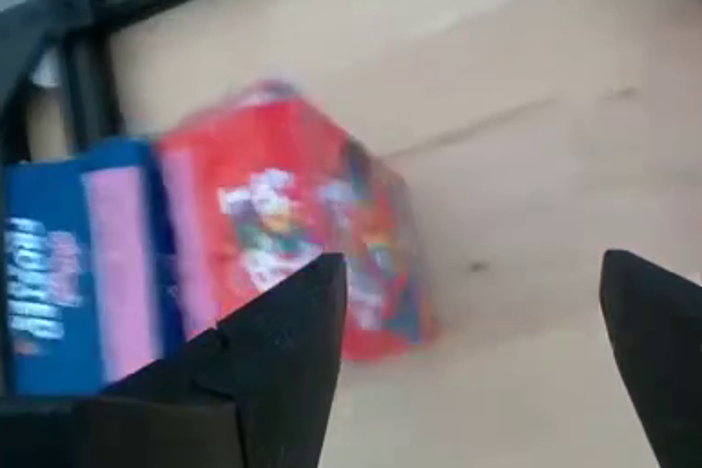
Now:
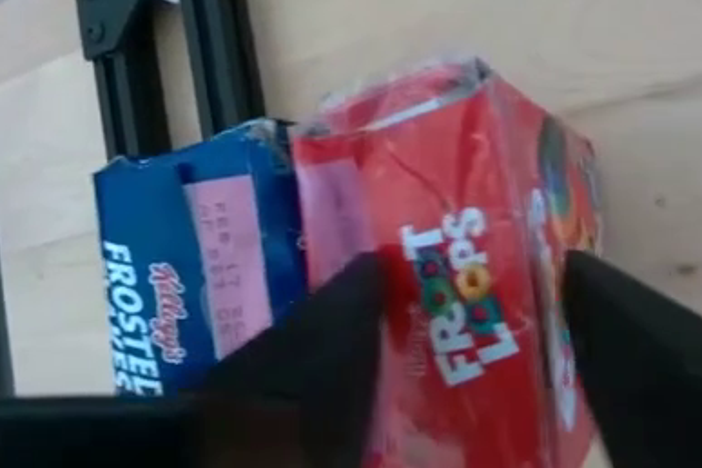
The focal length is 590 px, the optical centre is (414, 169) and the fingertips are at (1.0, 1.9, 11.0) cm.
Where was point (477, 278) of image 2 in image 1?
[281, 214]
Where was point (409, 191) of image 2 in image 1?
[236, 162]
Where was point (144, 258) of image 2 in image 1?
[44, 228]
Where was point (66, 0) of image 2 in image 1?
out of view
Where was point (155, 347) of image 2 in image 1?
[50, 294]
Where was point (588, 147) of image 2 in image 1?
[400, 180]
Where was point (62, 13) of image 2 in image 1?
out of view
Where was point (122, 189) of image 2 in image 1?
[28, 179]
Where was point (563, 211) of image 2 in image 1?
[365, 204]
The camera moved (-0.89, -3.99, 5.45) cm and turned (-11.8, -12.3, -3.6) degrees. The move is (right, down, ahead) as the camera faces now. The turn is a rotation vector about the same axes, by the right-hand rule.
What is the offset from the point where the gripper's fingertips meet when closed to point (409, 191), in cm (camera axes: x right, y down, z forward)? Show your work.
In image 1: (236, 162)
Lens distortion: small
Without the rotation = (236, 162) rotated by (11.8, 12.3, 3.6) degrees = (370, 34)
Shift in y = 34 - 191 = -157 px
Pixels from centre = 34 - 169 = -135 px
Depth = (focal length · move down - pixels from centre · move ahead) / shift = (590 · (-3.99) - (-135) · 5.45) / (-157) = (-2354.1 - (-735.75)) / (-157) = -1618.35 / (-157) = 10.3 cm
Right of the camera = (x - centre x) · depth / focal length = (409 - 414) · 10.3 / 590 = -0.1 cm
Down from the camera = (y - centre y) · depth / focal length = (191 - 169) · 10.3 / 590 = 0.4 cm
Offset = (right, down, depth) - fingertips = (-0.1, 0.4, 10.3) - (1.0, 1.9, 11.0) = (-1.1, -1.5, -0.7) cm
Between the fingers? maybe
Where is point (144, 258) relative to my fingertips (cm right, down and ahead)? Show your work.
In image 1: (44, 228)
Lens distortion: small
Without the rotation = (44, 228) rotated by (11.8, 12.3, 3.6) degrees = (202, 88)
Shift in y = 88 - 258 = -170 px
Pixels from centre = 88 - 169 = -81 px
Depth = (focal length · move down - pixels from centre · move ahead) / shift = (590 · (-3.99) - (-81) · 5.45) / (-170) = (-2354.1 - (-441.45)) / (-170) = -1912.65 / (-170) = 11.3 cm
Right of the camera = (x - centre x) · depth / focal length = (144 - 414) · 11.3 / 590 = -5.2 cm
Down from the camera = (y - centre y) · depth / focal length = (258 - 169) · 11.3 / 590 = 1.7 cm
Offset = (right, down, depth) - fingertips = (-5.2, 1.7, 11.3) - (1.0, 1.9, 11.0) = (-6.2, -0.2, 0.3) cm
Between the fingers? no
